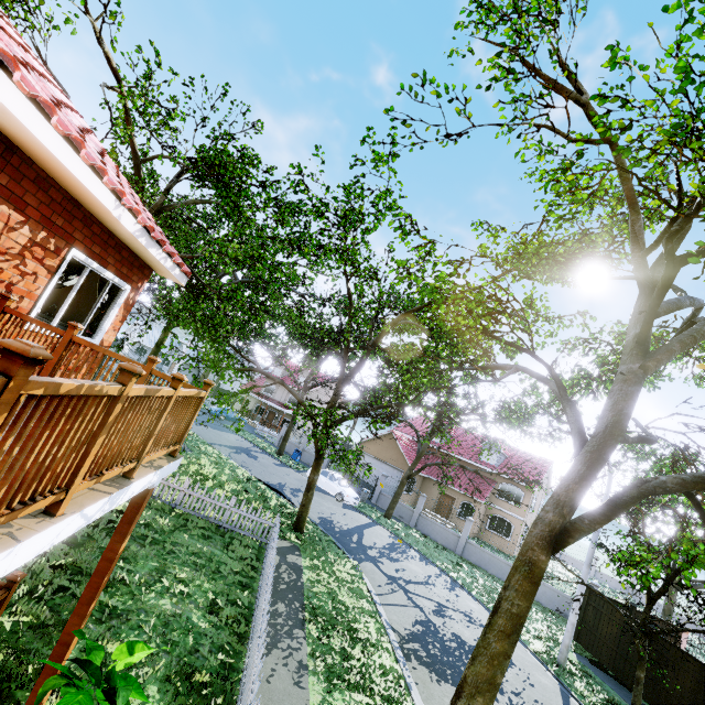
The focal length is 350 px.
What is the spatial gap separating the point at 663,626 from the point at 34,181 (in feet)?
92.3

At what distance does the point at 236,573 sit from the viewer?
10117 millimetres

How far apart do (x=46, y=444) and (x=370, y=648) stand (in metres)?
10.8

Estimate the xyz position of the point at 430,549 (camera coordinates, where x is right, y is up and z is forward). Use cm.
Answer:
(489, -1239, 2220)

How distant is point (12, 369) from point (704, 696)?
2055 cm

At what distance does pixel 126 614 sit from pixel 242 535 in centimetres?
576

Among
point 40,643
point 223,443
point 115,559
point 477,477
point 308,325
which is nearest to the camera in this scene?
point 115,559

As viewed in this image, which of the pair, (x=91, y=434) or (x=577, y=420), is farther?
(x=577, y=420)

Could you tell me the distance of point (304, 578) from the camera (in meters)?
11.6

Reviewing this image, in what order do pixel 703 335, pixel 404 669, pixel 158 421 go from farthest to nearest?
pixel 404 669
pixel 703 335
pixel 158 421

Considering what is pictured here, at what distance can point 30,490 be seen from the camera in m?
2.02

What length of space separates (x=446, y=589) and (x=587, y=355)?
13.1 m

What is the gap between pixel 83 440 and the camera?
2.38 meters

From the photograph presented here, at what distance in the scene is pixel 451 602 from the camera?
1538 cm

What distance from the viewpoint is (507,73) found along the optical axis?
586 cm

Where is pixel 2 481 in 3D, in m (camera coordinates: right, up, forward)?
(-1.78, -0.66, 1.79)

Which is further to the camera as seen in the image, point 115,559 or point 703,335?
point 703,335

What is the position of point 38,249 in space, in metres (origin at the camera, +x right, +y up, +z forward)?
(-4.36, 1.43, 4.89)

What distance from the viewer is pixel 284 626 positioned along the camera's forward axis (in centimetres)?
880

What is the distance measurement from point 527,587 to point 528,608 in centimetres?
32

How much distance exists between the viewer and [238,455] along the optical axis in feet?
83.6

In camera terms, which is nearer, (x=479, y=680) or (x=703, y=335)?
(x=479, y=680)

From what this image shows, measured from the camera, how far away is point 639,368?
6070mm
